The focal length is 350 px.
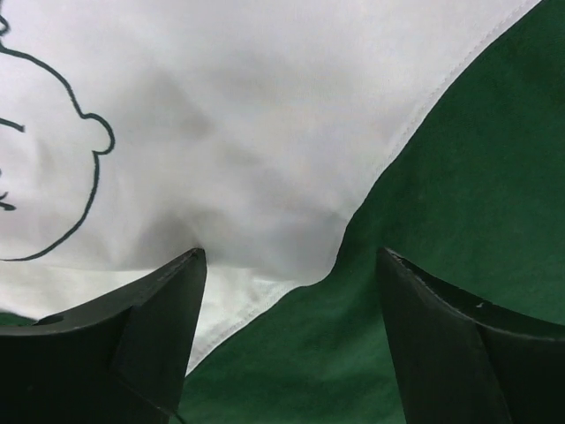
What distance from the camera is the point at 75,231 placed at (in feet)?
0.500

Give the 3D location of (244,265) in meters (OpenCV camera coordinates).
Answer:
(-0.020, 0.025, 0.164)

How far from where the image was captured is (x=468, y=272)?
0.574 ft

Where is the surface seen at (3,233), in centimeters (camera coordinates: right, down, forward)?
(-12.5, 0.9, 15.0)

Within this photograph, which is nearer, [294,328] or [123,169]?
[123,169]

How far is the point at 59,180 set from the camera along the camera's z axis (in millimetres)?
145

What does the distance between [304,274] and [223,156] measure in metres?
0.067

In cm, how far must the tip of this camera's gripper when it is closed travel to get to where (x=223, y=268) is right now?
3.5

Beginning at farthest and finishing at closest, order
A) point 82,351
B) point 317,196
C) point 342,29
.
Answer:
point 317,196, point 342,29, point 82,351

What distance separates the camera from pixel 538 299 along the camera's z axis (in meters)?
0.184

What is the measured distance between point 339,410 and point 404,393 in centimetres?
10.0

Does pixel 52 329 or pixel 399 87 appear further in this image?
pixel 399 87

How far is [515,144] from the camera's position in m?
0.156

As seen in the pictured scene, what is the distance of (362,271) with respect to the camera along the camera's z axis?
0.169 meters

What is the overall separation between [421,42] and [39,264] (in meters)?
0.193

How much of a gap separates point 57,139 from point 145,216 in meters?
0.046

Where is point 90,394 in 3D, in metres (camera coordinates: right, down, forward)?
(-0.039, 0.036, 0.067)

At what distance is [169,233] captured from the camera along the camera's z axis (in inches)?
6.15

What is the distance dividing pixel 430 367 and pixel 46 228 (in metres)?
0.160

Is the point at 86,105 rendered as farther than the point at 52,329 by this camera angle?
Yes

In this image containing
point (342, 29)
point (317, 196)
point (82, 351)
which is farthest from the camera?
point (317, 196)

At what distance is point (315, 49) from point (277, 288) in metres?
0.108

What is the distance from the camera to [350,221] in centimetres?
16.1

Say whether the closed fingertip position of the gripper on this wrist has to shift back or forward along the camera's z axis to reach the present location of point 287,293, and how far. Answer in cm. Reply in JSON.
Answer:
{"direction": "forward", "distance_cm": 2.1}

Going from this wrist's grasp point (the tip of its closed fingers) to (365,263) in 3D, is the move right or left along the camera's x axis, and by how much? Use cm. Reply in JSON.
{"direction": "right", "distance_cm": 3.7}

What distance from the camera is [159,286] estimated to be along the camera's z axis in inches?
3.92

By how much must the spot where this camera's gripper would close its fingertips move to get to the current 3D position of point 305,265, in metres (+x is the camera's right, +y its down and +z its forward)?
(0.008, 0.006, 0.017)
